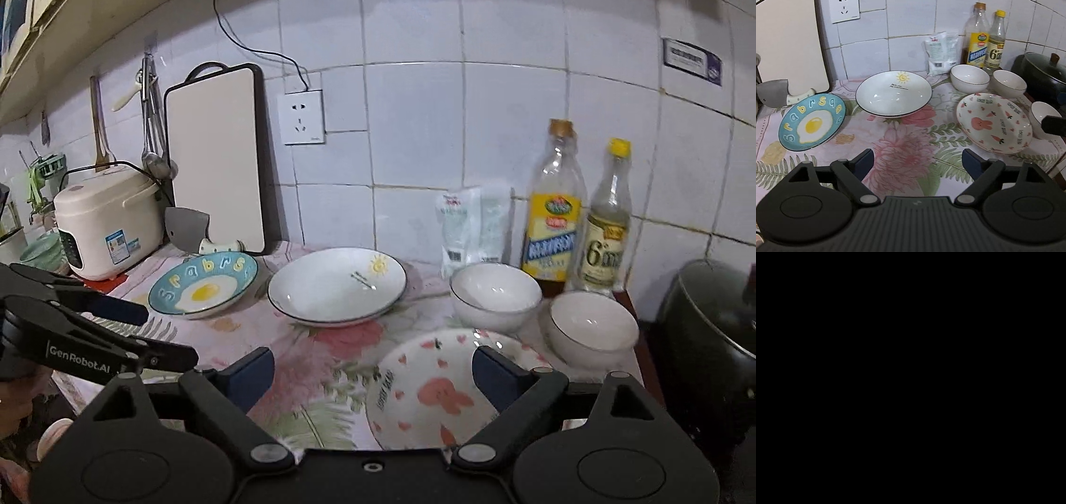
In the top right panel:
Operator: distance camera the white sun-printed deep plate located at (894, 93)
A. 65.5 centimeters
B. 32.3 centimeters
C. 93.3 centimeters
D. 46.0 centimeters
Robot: D
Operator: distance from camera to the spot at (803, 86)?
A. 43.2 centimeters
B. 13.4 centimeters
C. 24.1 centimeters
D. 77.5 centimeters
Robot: A
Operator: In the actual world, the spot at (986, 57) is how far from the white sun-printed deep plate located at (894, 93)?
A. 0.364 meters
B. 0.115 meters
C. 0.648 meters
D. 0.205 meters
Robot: A
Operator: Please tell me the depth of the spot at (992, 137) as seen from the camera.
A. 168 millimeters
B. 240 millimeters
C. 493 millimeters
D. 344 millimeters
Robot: D
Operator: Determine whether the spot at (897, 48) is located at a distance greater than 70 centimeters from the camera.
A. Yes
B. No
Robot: B
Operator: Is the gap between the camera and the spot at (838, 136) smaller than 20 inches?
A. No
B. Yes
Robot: B
